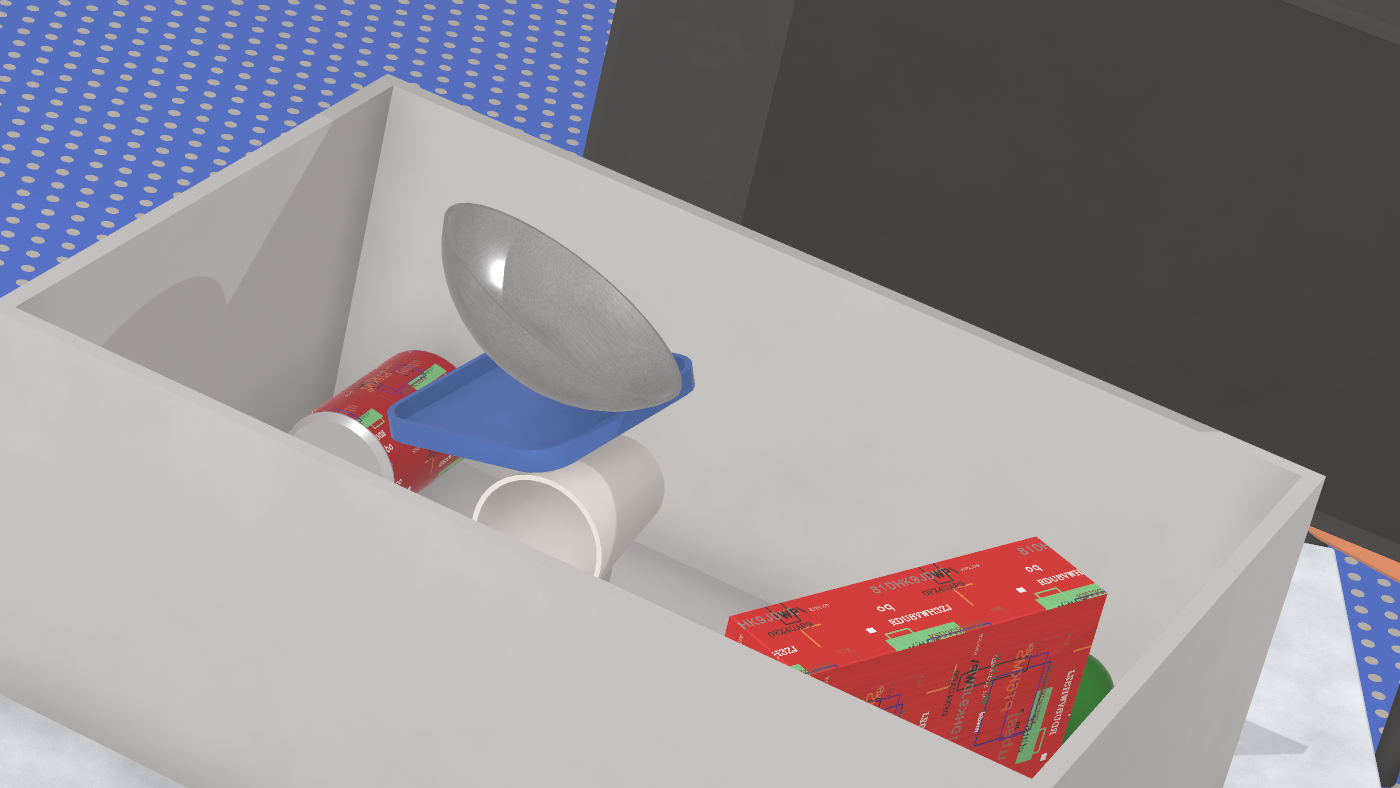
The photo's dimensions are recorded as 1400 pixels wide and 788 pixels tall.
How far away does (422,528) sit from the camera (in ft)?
6.81

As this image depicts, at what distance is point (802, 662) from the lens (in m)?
2.12

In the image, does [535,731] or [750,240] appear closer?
[535,731]

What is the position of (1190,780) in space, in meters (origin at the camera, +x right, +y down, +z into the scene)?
(0.266, 0.209, 2.293)

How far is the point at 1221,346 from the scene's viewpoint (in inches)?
96.55

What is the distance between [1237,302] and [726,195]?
1824 mm

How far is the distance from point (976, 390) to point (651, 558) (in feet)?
0.81

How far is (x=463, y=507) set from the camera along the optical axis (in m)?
2.50

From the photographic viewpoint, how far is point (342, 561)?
6.907 feet

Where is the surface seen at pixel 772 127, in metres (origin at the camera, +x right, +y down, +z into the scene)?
(0.043, -0.159, 2.523)

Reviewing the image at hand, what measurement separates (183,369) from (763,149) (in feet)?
1.28

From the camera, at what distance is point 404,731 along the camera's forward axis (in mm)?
2127

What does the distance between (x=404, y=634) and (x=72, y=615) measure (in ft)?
0.67

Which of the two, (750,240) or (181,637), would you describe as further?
(750,240)

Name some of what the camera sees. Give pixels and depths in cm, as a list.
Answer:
- cup (580, 505): 227.9 cm

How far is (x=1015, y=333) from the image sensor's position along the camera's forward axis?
2.51 metres

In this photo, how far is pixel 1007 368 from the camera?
7.702 feet
